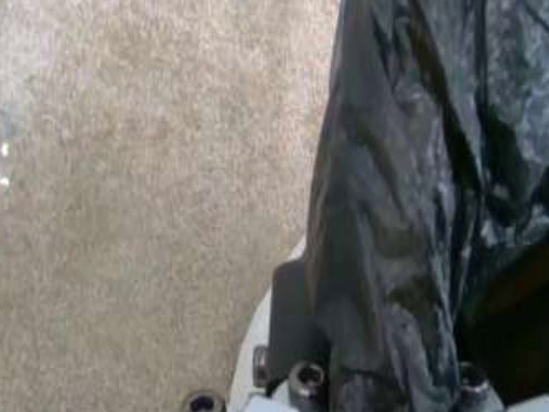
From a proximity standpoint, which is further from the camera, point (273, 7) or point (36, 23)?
point (273, 7)

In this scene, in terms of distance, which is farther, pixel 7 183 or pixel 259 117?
pixel 259 117

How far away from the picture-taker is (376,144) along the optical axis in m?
0.109

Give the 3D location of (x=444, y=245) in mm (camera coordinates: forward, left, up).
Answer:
(106, -34, -6)

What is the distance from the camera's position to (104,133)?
368 millimetres

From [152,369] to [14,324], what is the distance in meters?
0.081

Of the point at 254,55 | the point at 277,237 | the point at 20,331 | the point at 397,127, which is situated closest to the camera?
the point at 397,127

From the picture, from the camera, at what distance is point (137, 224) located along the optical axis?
36.0cm

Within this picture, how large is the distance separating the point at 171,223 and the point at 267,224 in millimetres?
72

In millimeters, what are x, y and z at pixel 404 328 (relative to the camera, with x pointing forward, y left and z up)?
(100, -25, -17)

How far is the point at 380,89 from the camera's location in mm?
110

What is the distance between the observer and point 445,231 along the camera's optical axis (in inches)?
4.19

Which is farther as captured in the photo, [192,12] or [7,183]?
[192,12]

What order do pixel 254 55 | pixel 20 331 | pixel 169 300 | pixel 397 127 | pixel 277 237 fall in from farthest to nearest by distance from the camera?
pixel 254 55 → pixel 277 237 → pixel 169 300 → pixel 20 331 → pixel 397 127

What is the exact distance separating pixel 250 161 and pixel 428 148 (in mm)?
306

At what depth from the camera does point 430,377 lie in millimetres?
98

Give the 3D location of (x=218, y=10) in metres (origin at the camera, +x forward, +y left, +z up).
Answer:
(0.435, 0.043, 0.115)

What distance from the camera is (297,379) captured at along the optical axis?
11.0cm

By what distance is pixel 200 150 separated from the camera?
0.394 meters

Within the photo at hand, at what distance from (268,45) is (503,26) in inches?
13.66

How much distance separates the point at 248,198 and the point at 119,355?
0.412ft

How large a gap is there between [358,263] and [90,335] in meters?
0.262

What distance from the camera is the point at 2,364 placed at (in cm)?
30.6
